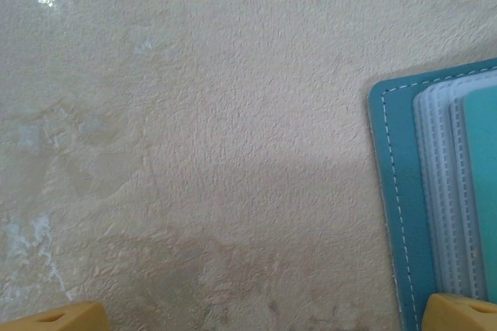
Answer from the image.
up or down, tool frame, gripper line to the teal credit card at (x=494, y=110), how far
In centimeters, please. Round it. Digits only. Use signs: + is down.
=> -6
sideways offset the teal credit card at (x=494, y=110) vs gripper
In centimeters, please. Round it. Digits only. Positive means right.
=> 6
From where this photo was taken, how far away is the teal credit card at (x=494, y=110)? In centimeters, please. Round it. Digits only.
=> 8
